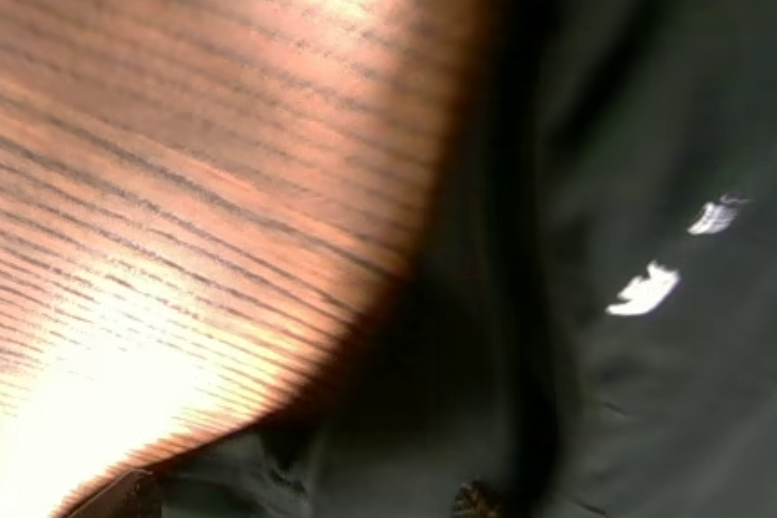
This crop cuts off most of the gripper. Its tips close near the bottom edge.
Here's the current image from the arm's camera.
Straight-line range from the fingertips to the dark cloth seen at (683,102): 12.7 cm.
